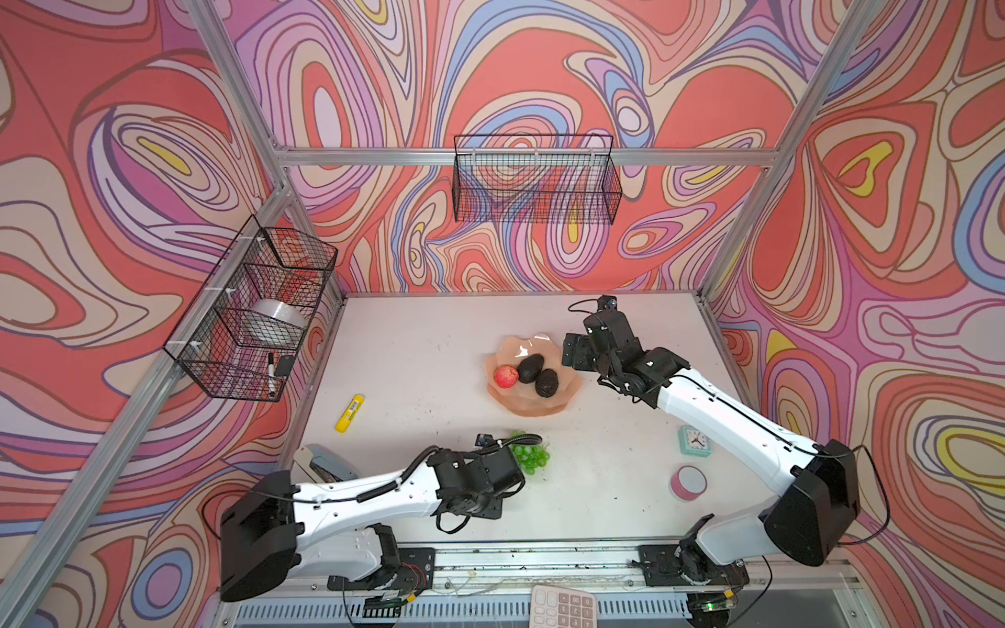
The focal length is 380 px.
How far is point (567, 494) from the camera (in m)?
0.84
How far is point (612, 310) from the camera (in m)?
0.64
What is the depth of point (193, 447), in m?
0.69
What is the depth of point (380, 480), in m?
0.50
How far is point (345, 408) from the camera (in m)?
0.96
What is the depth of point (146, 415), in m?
0.57
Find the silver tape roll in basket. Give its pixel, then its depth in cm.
(285, 317), 75.5 cm
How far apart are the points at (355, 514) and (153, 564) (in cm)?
42.3
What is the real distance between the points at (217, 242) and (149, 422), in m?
0.36
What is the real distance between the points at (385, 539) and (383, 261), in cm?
79.1
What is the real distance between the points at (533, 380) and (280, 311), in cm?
59.0
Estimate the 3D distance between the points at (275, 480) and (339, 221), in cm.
80.7
